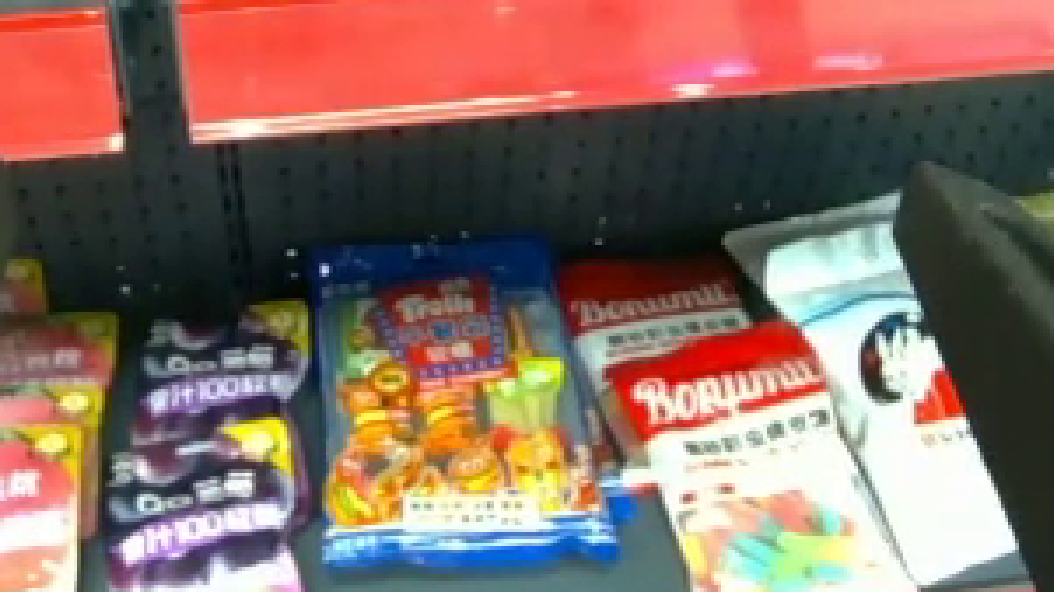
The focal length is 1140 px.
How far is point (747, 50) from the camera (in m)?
0.327
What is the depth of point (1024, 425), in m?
0.106
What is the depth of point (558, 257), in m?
0.818
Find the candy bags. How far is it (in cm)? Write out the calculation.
Pixel: (463, 404)
Opposite edges: (327, 410), (578, 397)
Size in pixels = √((578 − 327)² + (410 − 397)²) = 251 px
Actual size ≈ 15.1 cm
Depth = focal length × actual size ÷ size in pixels = 1140 × 15.1 ÷ 251 = 68.6 cm
